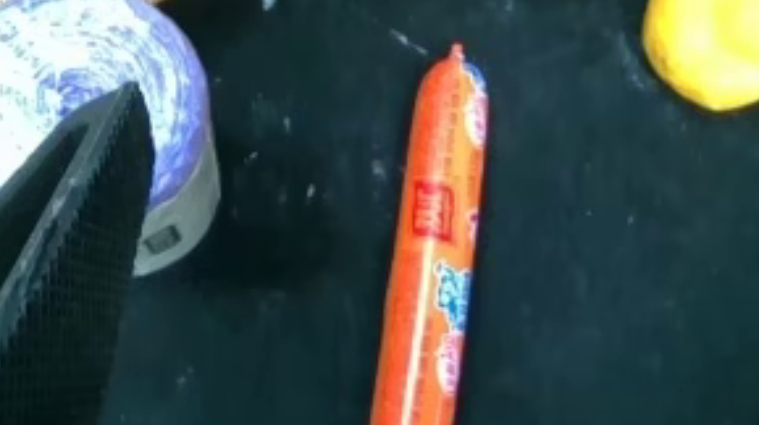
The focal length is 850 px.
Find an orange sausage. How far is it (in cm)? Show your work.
Location: (426, 305)
Endpoints: (388, 285), (469, 295)
Span in the image = √((469 − 388)² + (295 − 285)²) = 82 px
Real span ≈ 2.9 cm
Depth = focal length × real span / span in the image = 850 × 2.9 / 82 = 30.1 cm
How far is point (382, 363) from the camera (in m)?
0.300
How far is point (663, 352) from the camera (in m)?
0.337
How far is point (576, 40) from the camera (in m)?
0.368
